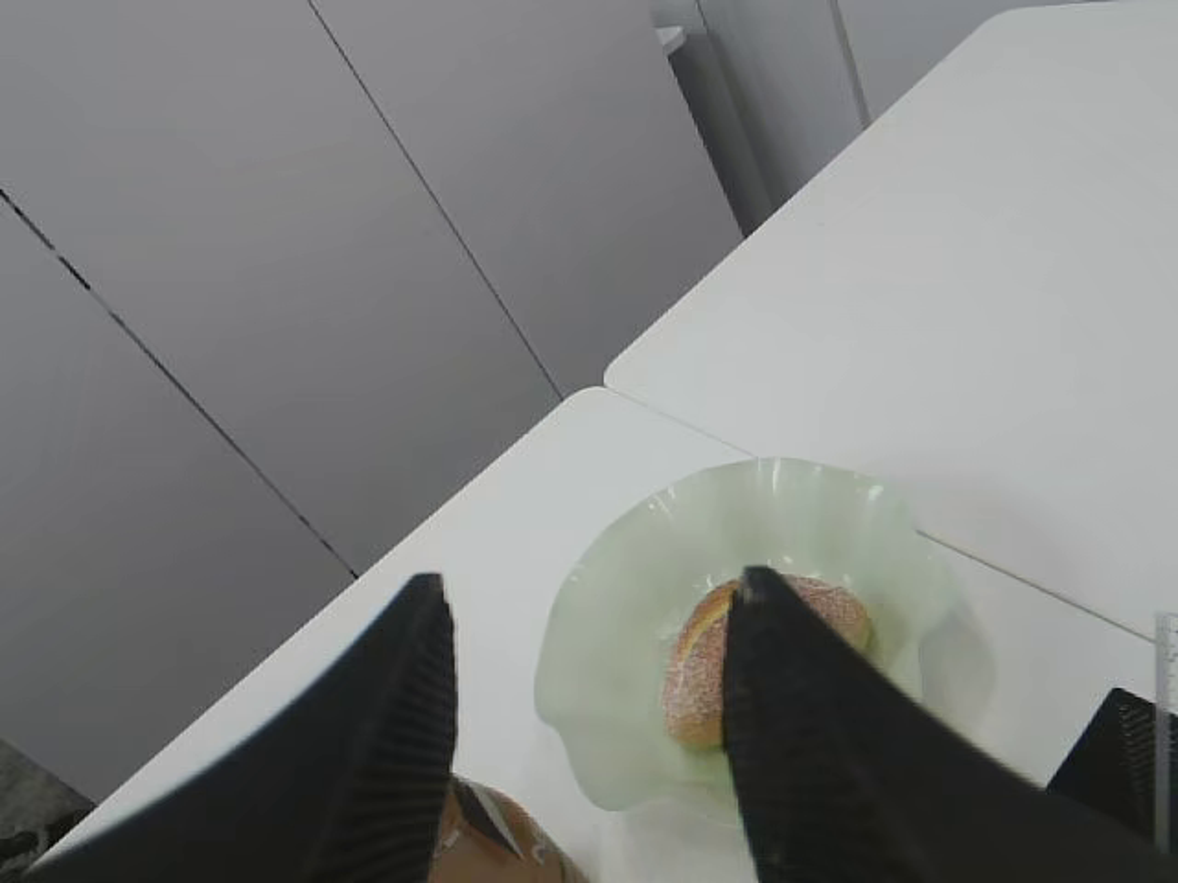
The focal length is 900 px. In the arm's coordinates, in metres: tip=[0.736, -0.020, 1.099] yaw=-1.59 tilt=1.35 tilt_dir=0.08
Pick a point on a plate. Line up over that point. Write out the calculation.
Plate: at (628, 644)
Where the gripper would land: below the picture
Error right in the picture ≈ -0.105 m
Error up in the picture ≈ 0.249 m
Picture right, in the arm's axes = (cos(yaw), sin(yaw)) = (cos(-1.59), sin(-1.59)) = (-0.019, -1.000)
Picture up, in the arm's axes = (-sin(yaw), cos(yaw)) = (1.000, -0.019)
Move = error right · picture right + error up · picture up = -0.105 · (-0.019, -1.000) + 0.249 · (1.000, -0.019) = (0.251, 0.100) m
Goal = tip + move = (0.736, -0.020) + (0.251, 0.100) = (0.987, 0.080) m
Distance to move = √(0.251² + 0.100²) = 0.270 m
Lined up to begin with (within 0.02 m)? 0.270 ≥ 0.02, so no
